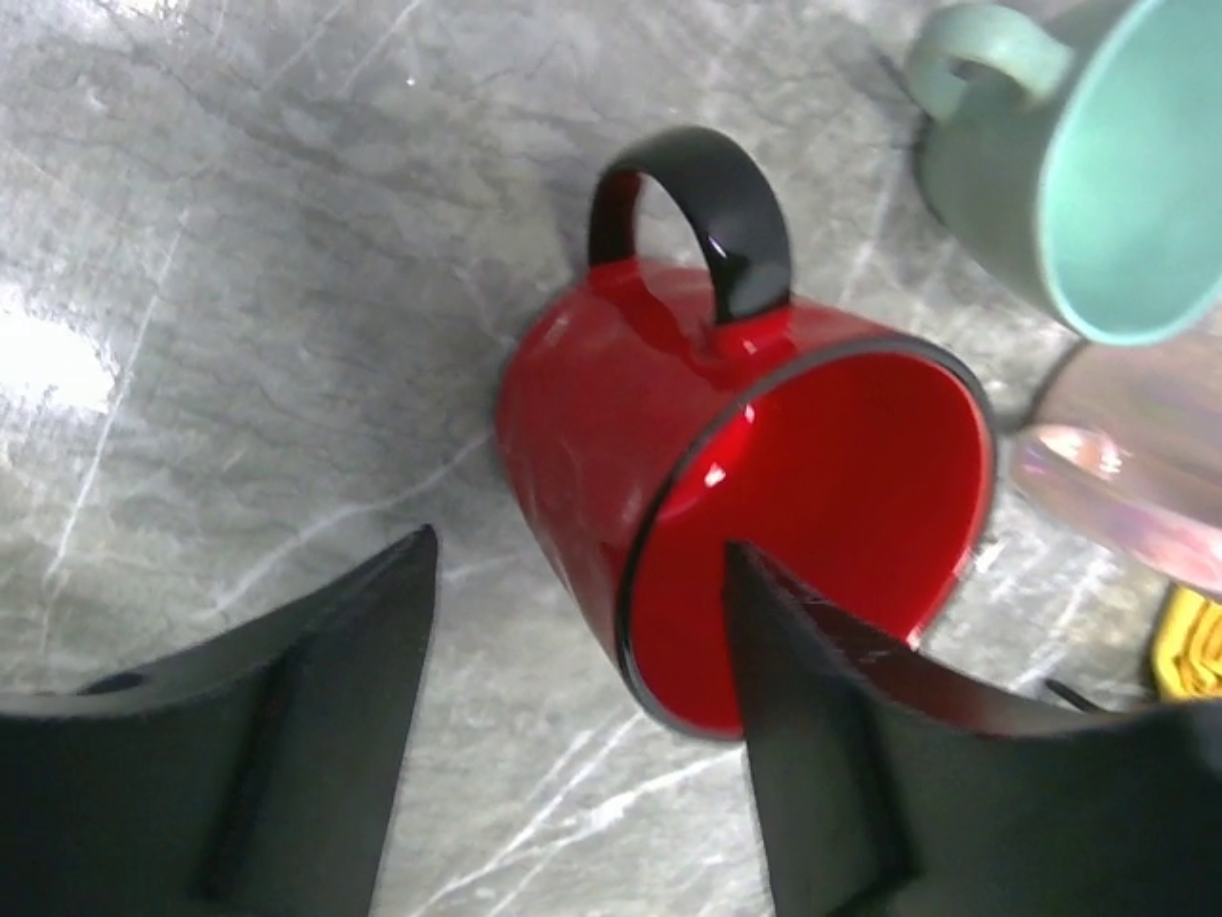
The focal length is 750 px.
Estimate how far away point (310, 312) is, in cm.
16.5
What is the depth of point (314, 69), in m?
0.147
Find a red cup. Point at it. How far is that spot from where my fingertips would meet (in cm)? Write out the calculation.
Where the fingertips would meet: at (578, 552), depth ≈ 14.9 cm
Red cup: at (631, 409), depth ≈ 13.3 cm
Forward = object depth - fingertip depth = 13.3 - 14.9 = -1.6 cm
Right of the fingertips ≈ 1.0 cm
Down from the fingertips ≈ -2.7 cm
Distance = √(forward² + right² + down²) = √((-1.6)² + 1.0² + (-2.7)²) = 3.3 cm
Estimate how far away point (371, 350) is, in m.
0.174
